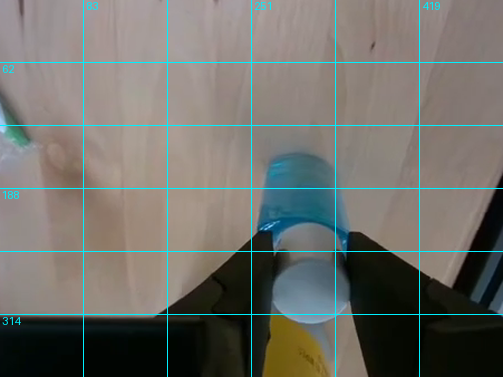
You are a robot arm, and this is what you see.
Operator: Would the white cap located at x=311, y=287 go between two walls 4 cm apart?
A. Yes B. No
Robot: A. Yes
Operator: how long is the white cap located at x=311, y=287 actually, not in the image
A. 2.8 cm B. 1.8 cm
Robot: A. 2.8 cm
